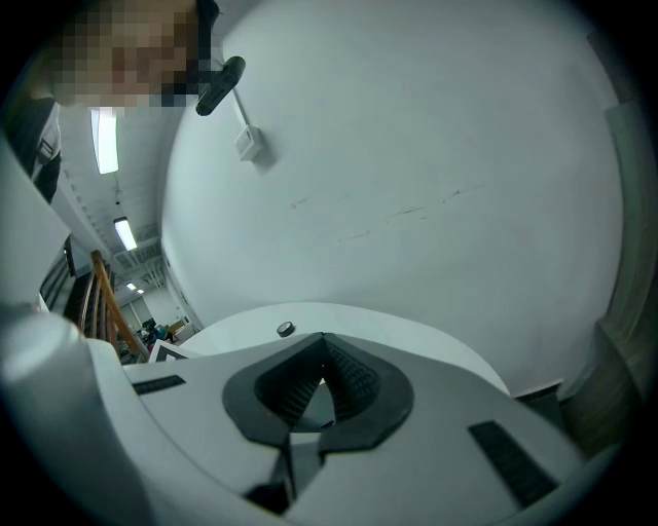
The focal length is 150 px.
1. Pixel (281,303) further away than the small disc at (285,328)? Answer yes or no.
Yes.
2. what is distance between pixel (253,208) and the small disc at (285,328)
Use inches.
Approximately 16.9 inches.
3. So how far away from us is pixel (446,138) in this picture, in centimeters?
Roughly 21.4 centimeters.
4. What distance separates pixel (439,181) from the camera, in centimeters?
About 25.5 centimeters from the camera.
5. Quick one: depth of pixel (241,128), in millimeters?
424 millimeters, roughly.
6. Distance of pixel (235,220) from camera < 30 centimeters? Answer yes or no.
No.
